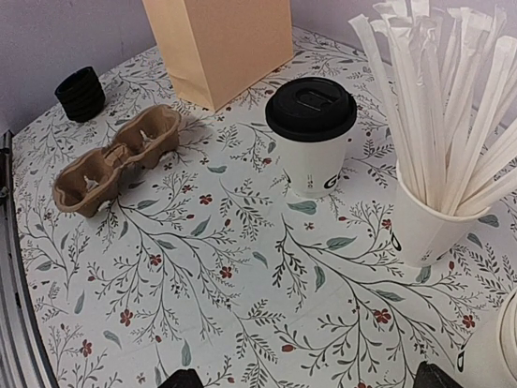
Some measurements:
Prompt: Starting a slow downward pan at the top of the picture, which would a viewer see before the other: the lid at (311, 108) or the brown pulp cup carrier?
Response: the lid

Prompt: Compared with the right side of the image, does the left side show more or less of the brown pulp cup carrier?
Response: more

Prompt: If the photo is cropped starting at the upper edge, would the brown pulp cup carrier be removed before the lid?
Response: no

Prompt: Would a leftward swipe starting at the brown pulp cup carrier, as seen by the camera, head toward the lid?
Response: no

